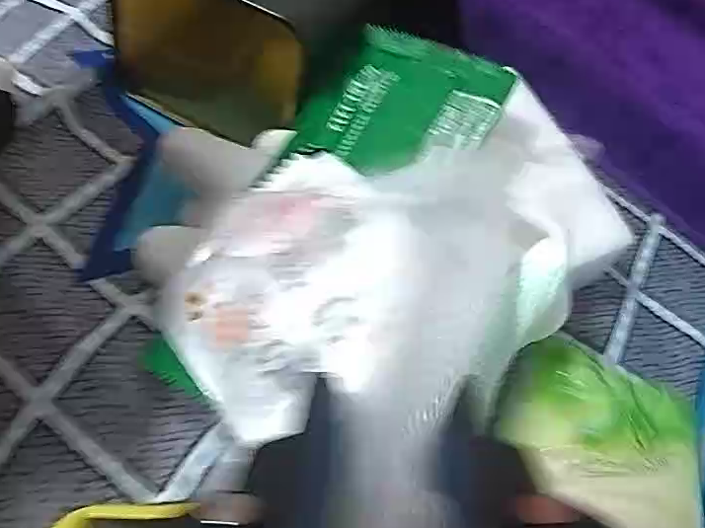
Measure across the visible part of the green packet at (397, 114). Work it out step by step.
Physical size ≈ 5.2 cm
Edges: (320, 89), (480, 142)
Size in pixels = √((480 - 320)² + (142 - 89)²) = 169 px
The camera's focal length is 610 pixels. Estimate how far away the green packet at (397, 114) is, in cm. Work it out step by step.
Depth = focal length · physical size / size in pixels = 610 · 5.2 / 169 = 18.8 cm
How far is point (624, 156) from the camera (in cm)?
24.2
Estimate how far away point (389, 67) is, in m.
0.192
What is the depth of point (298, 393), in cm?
11.9
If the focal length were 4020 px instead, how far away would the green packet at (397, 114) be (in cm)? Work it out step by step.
Depth = focal length · physical size / size in pixels = 4020 · 5.2 / 169 = 123.7 cm
